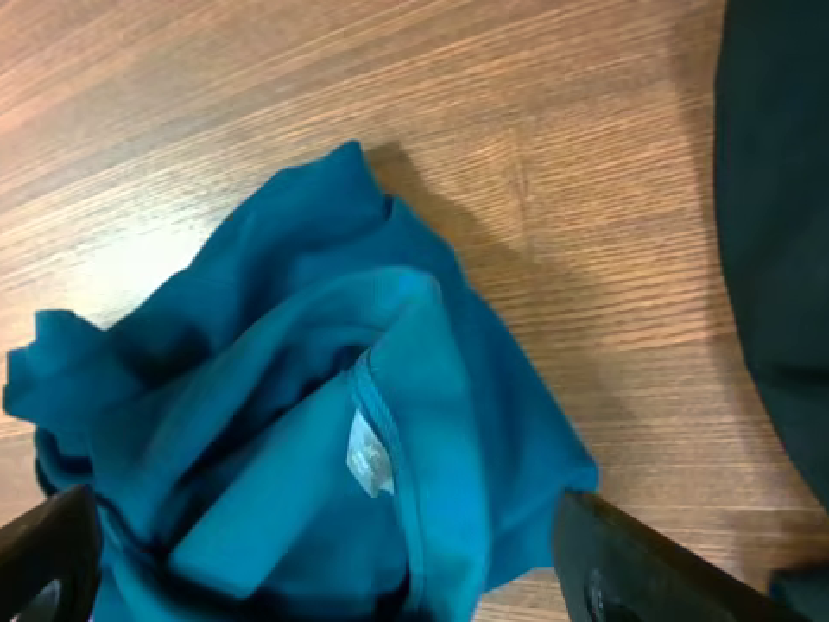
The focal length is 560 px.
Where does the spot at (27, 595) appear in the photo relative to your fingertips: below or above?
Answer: below
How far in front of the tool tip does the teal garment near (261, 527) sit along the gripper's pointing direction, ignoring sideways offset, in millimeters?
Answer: 87 mm
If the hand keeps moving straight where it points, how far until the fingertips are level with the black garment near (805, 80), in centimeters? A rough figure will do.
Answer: 12 cm
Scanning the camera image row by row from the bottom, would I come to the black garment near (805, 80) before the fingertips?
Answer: no
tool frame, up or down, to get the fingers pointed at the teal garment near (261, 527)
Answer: down
